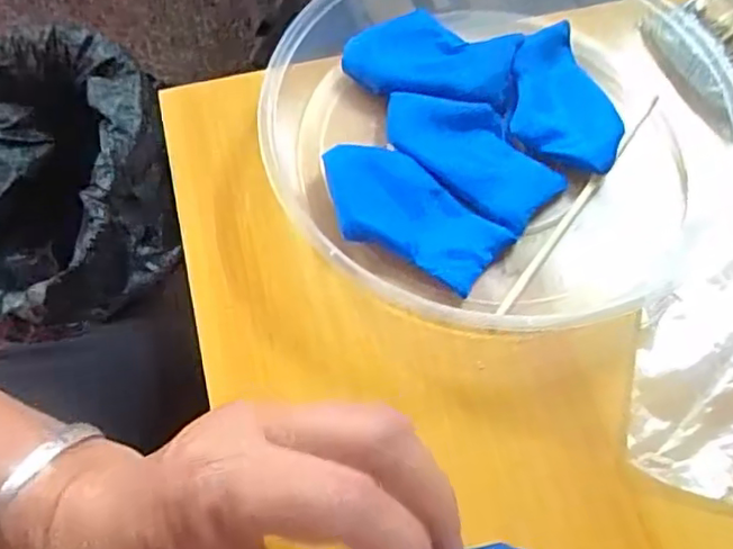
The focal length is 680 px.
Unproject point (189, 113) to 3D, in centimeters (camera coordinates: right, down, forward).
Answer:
(-10.1, -9.2, 38.7)

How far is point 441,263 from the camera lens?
12.74 inches

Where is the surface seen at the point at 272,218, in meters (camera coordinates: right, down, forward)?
(-0.049, -0.029, 0.355)

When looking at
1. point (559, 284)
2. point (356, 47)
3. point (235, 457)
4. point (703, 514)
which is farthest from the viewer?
point (356, 47)

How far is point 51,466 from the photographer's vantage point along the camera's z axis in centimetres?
23.1

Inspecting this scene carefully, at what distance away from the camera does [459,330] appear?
0.316 meters

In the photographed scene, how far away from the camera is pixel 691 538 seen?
0.275m

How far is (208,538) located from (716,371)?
9.31 inches

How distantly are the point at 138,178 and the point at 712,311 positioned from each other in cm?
54.0

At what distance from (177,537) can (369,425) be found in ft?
0.199

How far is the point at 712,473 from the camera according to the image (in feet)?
0.933

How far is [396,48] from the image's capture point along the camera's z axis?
38.0cm

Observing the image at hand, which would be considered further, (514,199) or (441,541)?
(514,199)

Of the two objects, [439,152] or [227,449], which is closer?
[227,449]

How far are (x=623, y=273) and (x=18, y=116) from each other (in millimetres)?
635

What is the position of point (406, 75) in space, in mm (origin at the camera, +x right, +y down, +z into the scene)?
(22, -108, 372)

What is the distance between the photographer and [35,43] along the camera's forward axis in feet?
2.281

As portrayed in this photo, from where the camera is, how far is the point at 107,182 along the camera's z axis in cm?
61.5

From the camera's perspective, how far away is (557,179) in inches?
13.60

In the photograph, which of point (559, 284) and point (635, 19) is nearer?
point (559, 284)

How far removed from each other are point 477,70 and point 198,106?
158 millimetres

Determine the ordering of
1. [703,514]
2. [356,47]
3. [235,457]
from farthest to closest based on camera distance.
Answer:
1. [356,47]
2. [703,514]
3. [235,457]

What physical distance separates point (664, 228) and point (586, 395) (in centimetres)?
10.1
